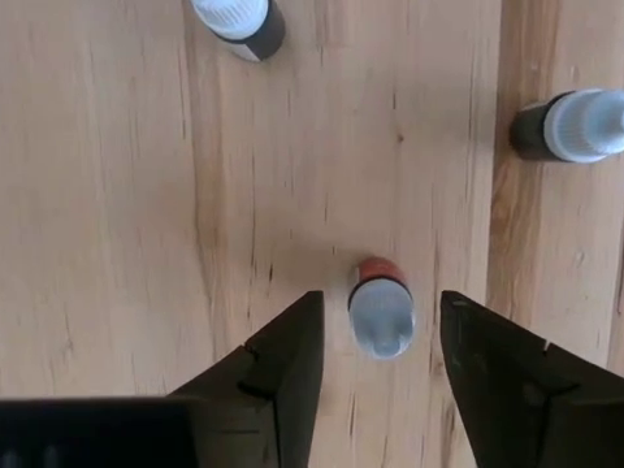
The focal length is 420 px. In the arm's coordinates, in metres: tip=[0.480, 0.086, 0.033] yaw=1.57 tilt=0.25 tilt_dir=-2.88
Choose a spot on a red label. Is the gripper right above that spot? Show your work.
Red label: pixel (378, 269)
Where the gripper would land: (387, 307)
Error right in the picture ≈ -0.002 m
Error up in the picture ≈ 0.006 m
Picture right, in the arm's axes = (cos(yaw), sin(yaw)) = (cos(1.57), sin(1.57)) = (0.001, 1.000)
Picture up, in the arm's axes = (-sin(yaw), cos(yaw)) = (-1.000, 0.001)
Move = error right × picture right + error up × picture up = -0.002 × (0.001, 1.000) + 0.006 × (-1.000, 0.001) = (-0.006, -0.002) m
New position = tip + move = (0.480, 0.086) + (-0.006, -0.002) = (0.474, 0.084) m
Length of the move = √((-0.006)² + (-0.002)²) = 0.006 m
Lined up (within 0.02 m)? 0.006 < 0.02, so yes
